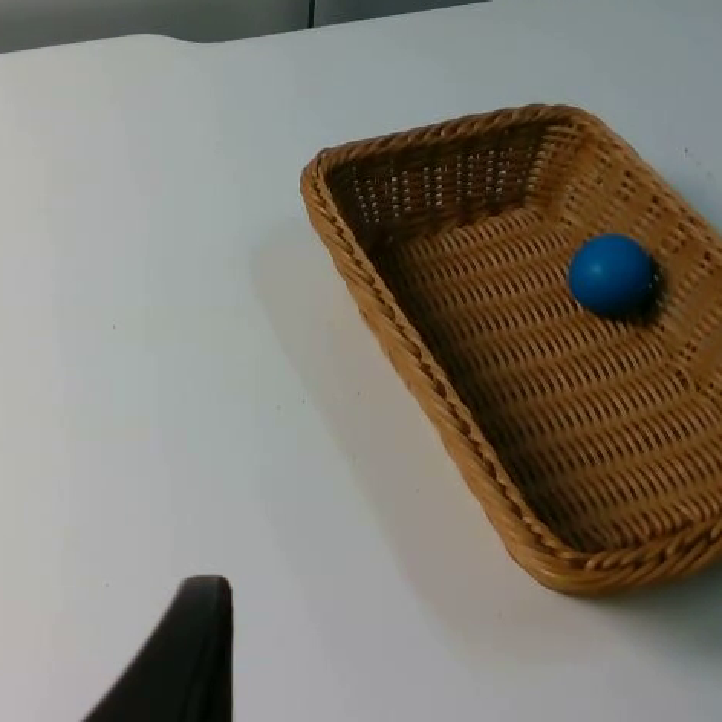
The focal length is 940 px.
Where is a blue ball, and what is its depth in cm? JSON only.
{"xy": [611, 274], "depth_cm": 50.5}
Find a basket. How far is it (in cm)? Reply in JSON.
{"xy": [603, 438], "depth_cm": 47.6}
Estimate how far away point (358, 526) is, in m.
0.450
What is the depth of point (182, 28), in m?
0.790
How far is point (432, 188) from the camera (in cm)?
56.5
